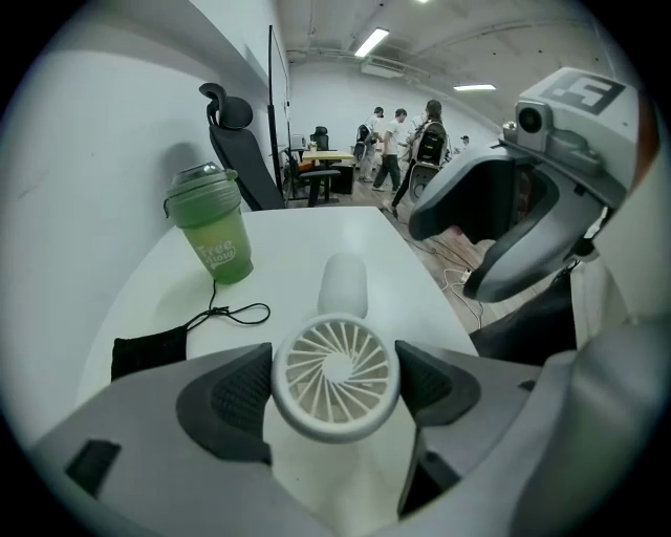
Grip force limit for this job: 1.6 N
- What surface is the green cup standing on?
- A white tabletop
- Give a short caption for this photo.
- Gripper at work in a busy workshop
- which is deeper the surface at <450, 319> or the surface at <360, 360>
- I'd go with the surface at <450, 319>.
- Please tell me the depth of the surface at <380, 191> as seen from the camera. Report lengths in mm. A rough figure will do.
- It's about 2869 mm away.
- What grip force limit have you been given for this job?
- The grip force limit is 1.6 N.
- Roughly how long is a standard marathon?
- About 42 kilometres
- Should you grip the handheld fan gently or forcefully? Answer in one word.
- Gently
